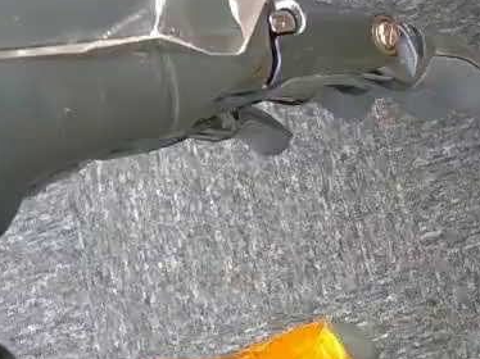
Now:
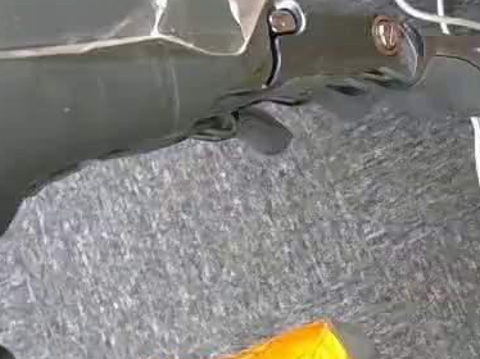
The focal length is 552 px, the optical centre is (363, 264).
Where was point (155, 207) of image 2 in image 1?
[212, 171]
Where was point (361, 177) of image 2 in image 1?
[425, 173]
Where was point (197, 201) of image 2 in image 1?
[253, 172]
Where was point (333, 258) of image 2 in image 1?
[383, 252]
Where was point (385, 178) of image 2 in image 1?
[450, 178]
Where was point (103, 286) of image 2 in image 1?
[150, 244]
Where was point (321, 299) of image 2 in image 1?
[366, 292]
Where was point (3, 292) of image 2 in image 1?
[53, 235]
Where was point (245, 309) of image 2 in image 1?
[287, 290]
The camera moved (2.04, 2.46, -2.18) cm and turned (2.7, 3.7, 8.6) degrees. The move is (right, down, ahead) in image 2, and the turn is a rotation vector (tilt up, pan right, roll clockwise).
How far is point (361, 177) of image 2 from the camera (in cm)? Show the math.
Same point in image 1: (425, 173)
Lens distortion: small
Without the rotation = (425, 173) rotated by (-2.7, -3.7, -8.6) degrees = (377, 194)
Disparity in y = 194 − 177 = 17 px
Pixels from centre = 194 − 264 = -70 px
Depth = (focal length × move down − pixels from centre × move ahead) / disparity = (552 × 2.46 − (-70) × (-2.18)) / 17 = (1357.92 − 152.6) / 17 = 1205.32 / 17 = 70.9 cm
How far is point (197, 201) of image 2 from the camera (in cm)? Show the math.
Same point in image 1: (253, 172)
Lens distortion: small
Without the rotation = (253, 172) rotated by (-2.7, -3.7, -8.6) degrees = (206, 218)
Disparity in y = 218 − 201 = 17 px
Pixels from centre = 218 − 264 = -46 px
Depth = (focal length × move down − pixels from centre × move ahead) / disparity = (552 × 2.46 − (-46) × (-2.18)) / 17 = (1357.92 − 100.28) / 17 = 1257.64 / 17 = 74.0 cm
